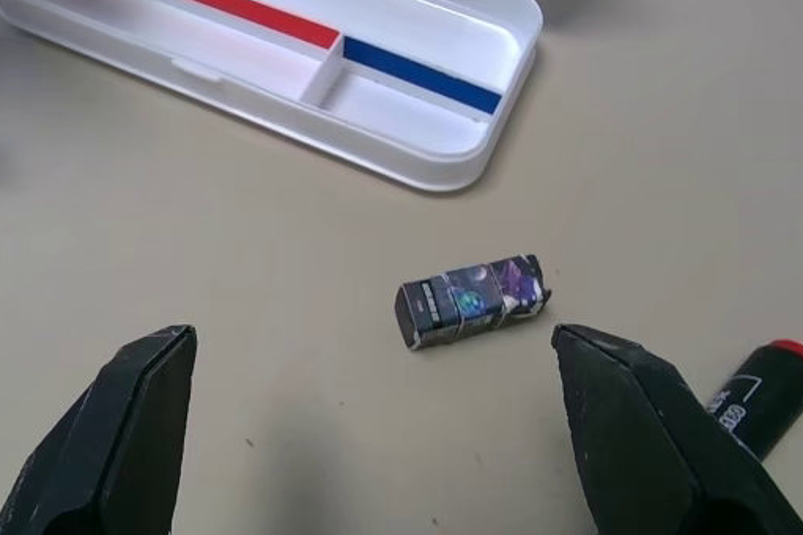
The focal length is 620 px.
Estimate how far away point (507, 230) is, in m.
0.20
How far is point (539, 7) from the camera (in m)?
0.24
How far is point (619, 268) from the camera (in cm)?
19.4
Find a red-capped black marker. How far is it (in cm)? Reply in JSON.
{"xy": [761, 409], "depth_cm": 16.6}
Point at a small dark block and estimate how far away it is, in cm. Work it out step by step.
Pixel: (471, 299)
Edges: (398, 320), (542, 280)
Size in pixels = sqrt((542 - 398)^2 + (320 - 280)^2) = 149 px
Real size ≈ 4.3 cm
Distance from the camera = focal length * real size / size in pixels = 620 * 4.3 / 149 = 17.9 cm
